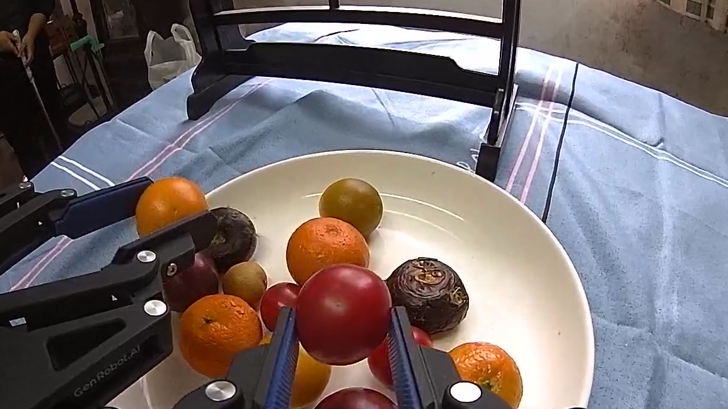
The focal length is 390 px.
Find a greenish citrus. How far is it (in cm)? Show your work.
Pixel: (352, 208)
Edge pixels: (324, 189), (381, 218)
Span in the image = √((381 − 324)² + (218 − 189)²) = 64 px
Actual span ≈ 4.0 cm
Distance from the camera = focal length × actual span / span in the image = 390 × 4.0 / 64 = 24.4 cm
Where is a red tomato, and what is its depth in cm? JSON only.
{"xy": [343, 322], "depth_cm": 10.8}
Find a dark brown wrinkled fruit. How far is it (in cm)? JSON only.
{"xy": [428, 294], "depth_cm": 18.3}
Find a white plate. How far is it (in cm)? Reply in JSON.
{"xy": [544, 233], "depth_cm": 19.9}
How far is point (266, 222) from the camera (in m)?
0.263
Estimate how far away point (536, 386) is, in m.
0.156
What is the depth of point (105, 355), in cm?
8.2
